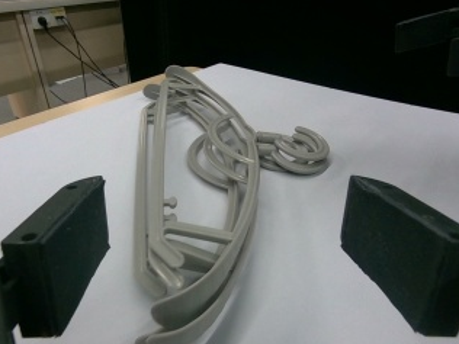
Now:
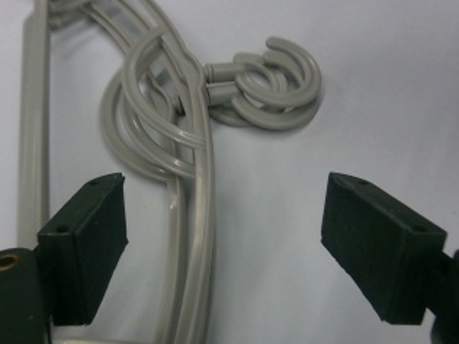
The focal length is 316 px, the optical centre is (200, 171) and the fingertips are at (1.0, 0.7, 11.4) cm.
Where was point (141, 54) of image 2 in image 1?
[217, 125]
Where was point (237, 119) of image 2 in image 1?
[274, 166]
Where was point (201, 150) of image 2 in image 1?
[252, 166]
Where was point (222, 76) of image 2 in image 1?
[267, 139]
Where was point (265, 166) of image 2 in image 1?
[291, 191]
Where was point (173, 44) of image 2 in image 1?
[237, 122]
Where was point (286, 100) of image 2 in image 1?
[306, 156]
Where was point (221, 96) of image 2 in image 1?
[265, 150]
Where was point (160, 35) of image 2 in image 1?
[229, 118]
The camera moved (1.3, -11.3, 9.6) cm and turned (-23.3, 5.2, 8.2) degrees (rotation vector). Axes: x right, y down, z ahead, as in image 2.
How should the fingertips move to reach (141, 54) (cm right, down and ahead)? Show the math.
Same point in image 1: (217, 125)
Lens distortion: small
Corrected for the turn = (217, 125) rotated by (23.3, -5.2, -8.2) degrees = (170, -23)
Parallax in y = -23 - 54 = -77 px
Pixels from centre = -23 - 171 = -194 px
Depth = (focal length × move down - pixels from centre × move ahead) / parallax = (316 × (-11.3) - (-194) × 9.6) / (-77) = (-3570.8 - (-1862.4)) / (-77) = -1708.4 / (-77) = 22.2 cm
Right of the camera = (x - centre x) × depth / focal length = (141 - 200) × 22.2 / 316 = -4.1 cm
Down from the camera = (y - centre y) × depth / focal length = (54 - 171) × 22.2 / 316 = -8.2 cm
Offset = (right, down, depth) - fingertips = (-4.1, -8.2, 22.2) - (1.0, 0.7, 11.4) = (-5.1, -8.9, 10.8) cm
Would closing now pinch that exact spot? no
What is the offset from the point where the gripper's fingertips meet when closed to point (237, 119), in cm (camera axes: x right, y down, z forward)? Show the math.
Same point in image 1: (274, 166)
Lens distortion: small
Corrected for the turn = (274, 166) rotated by (23.3, -5.2, -8.2) degrees = (239, 21)
Parallax in y = 21 - 119 = -98 px
Pixels from centre = 21 - 171 = -150 px
Depth = (focal length × move down - pixels from centre × move ahead) / parallax = (316 × (-11.3) - (-150) × 9.6) / (-98) = (-3570.8 - (-1440)) / (-98) = -2130.8 / (-98) = 21.7 cm
Right of the camera = (x - centre x) × depth / focal length = (237 - 200) × 21.7 / 316 = 2.5 cm
Down from the camera = (y - centre y) × depth / focal length = (119 - 171) × 21.7 / 316 = -3.6 cm
Offset = (right, down, depth) - fingertips = (2.5, -3.6, 21.7) - (1.0, 0.7, 11.4) = (1.5, -4.3, 10.3) cm
Would closing now pinch that exact spot? no
